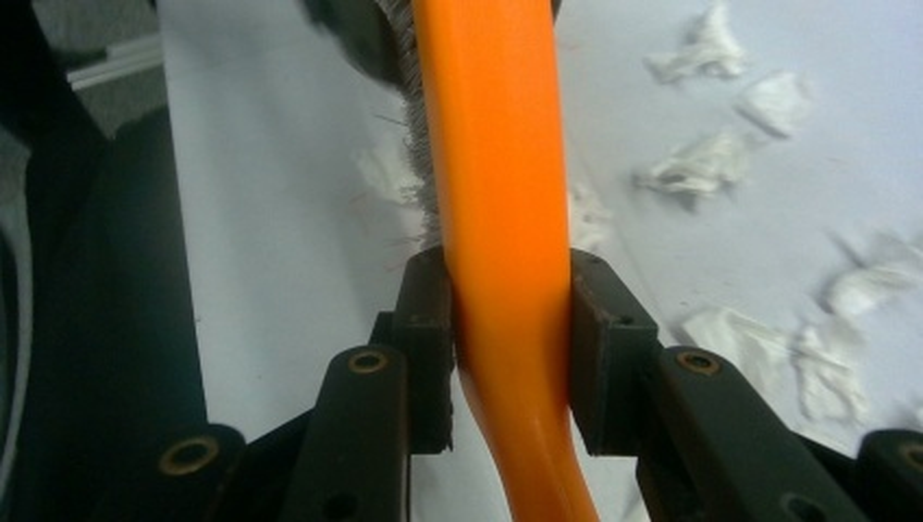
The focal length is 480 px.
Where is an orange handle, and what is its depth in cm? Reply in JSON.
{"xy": [486, 38], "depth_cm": 7.7}
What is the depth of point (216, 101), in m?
0.263
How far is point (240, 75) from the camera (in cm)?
26.9
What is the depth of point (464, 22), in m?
0.077
